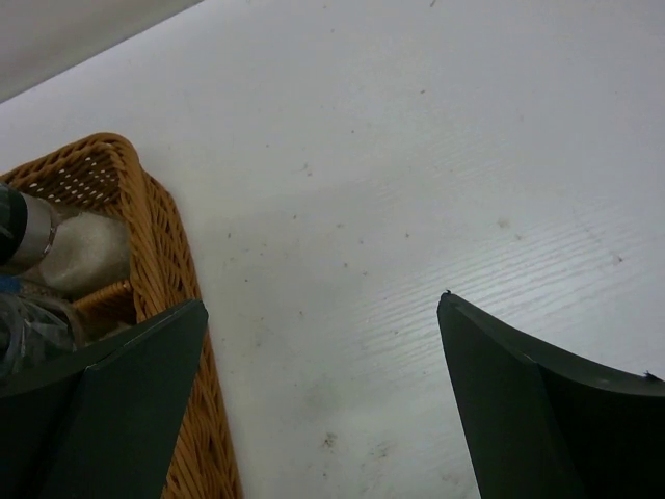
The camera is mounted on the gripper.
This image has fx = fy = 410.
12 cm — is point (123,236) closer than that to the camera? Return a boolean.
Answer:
false
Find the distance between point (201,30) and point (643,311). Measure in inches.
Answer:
The actual distance between point (201,30) and point (643,311) is close to 17.0 in.
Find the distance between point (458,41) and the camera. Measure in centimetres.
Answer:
The distance from the camera to point (458,41) is 32.0 cm.
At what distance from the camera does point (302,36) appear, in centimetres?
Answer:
The distance between the lens and point (302,36) is 36.2 cm.
